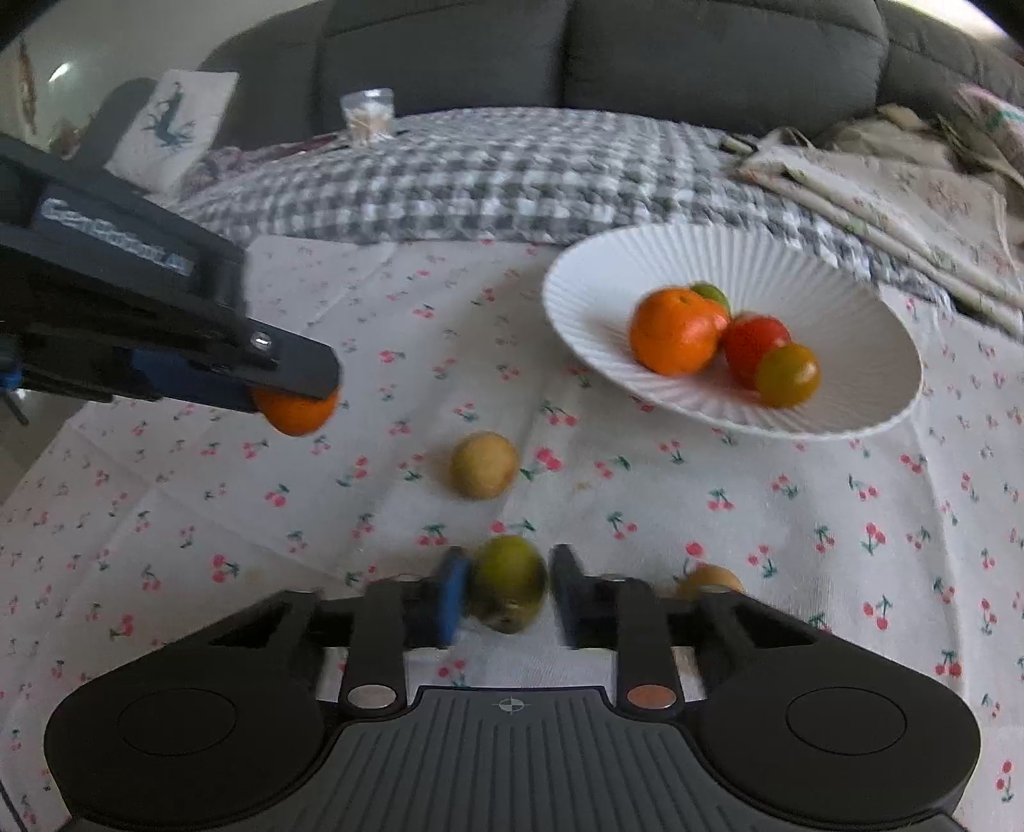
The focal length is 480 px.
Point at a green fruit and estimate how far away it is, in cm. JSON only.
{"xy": [510, 576], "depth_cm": 12.5}
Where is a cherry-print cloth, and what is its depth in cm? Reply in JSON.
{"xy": [158, 518], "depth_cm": 20.3}
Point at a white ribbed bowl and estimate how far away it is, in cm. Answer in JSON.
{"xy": [869, 359], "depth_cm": 21.0}
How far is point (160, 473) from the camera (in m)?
0.23
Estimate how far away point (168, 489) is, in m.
0.22
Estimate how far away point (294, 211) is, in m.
0.43
